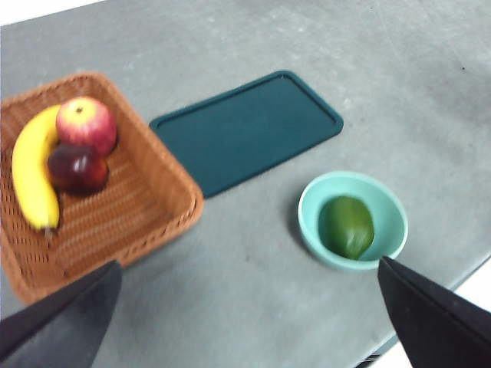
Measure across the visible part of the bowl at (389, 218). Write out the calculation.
True size ≈ 11.8 cm
Opposite edges: (352, 172), (352, 269)
Size in the image = 269 - 172 = 97 px
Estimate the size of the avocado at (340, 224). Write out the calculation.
True size ≈ 6.6 cm
Opposite edges: (319, 217), (374, 235)
Size in the image = √((374 - 319)² + (235 - 217)²) = 58 px
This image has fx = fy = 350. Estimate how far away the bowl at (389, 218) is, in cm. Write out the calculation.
Depth = focal length · true size / size in the image = 350 · 11.8 / 97 = 42.6 cm
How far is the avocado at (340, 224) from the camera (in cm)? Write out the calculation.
Depth = focal length · true size / size in the image = 350 · 6.6 / 58 = 39.8 cm
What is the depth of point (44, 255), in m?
0.379
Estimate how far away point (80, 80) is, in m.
0.480
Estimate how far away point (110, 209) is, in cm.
42.6
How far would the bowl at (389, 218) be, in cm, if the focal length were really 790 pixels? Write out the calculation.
Depth = focal length · true size / size in the image = 790 · 11.8 / 97 = 96.1 cm
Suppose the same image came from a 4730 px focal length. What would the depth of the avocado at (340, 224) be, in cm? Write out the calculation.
Depth = focal length · true size / size in the image = 4730 · 6.6 / 58 = 538.2 cm
